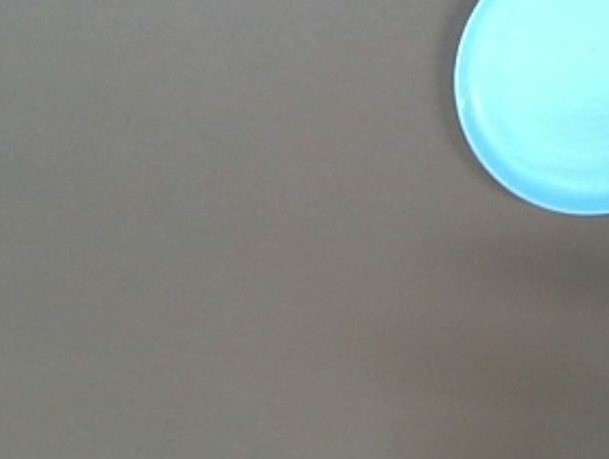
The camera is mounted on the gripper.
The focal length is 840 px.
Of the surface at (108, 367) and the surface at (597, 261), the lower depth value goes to the surface at (597, 261).
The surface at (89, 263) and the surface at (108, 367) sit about 8.6 cm from each other.
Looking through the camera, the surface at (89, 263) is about 66.5 cm away.
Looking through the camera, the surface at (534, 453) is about 64.0 cm away.
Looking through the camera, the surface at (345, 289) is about 63.2 cm away.
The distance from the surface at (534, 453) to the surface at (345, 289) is 19.9 cm.
